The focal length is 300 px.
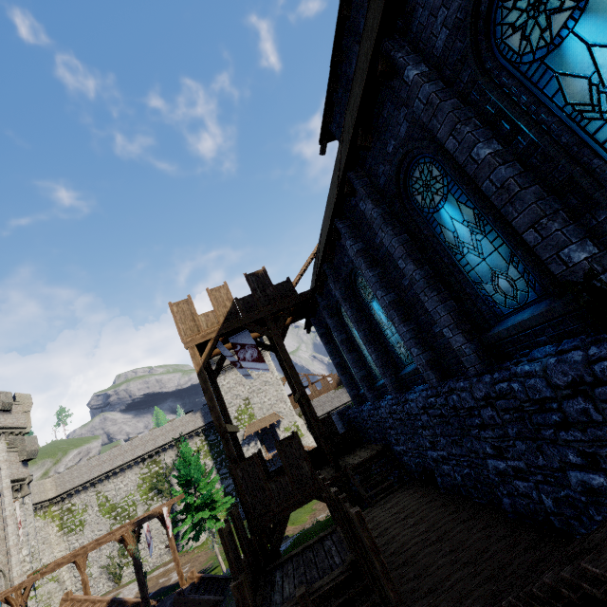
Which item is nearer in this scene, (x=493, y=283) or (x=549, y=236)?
(x=549, y=236)

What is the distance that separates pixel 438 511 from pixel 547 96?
928cm

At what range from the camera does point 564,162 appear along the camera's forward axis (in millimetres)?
3904

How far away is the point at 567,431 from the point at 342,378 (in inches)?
496

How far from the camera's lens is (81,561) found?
2225 cm

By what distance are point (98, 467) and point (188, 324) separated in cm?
4317

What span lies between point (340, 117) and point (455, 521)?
592 inches

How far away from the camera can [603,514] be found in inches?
177

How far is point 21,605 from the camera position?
16.7 meters

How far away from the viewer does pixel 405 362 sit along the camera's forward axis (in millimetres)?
10445

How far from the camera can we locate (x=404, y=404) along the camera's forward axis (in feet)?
35.2

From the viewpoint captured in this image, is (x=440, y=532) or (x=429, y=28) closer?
(x=429, y=28)

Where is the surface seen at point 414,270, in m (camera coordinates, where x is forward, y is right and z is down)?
(7.15, 2.62, -0.77)

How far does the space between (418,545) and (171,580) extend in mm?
37444

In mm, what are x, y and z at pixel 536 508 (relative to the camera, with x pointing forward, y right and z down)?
(5754, 4414, 3893)

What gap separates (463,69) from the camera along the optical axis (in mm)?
4750

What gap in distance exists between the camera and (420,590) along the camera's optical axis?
5.71 metres

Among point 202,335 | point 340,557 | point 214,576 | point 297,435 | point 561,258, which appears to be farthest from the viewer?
point 214,576

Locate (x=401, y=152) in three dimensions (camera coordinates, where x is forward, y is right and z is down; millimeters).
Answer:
(6500, 2102, -3240)

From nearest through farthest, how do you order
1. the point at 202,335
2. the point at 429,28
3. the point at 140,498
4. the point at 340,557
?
1. the point at 429,28
2. the point at 340,557
3. the point at 202,335
4. the point at 140,498

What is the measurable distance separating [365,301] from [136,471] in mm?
48250

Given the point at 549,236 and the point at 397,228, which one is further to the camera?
the point at 397,228

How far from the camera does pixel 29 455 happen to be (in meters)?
25.0
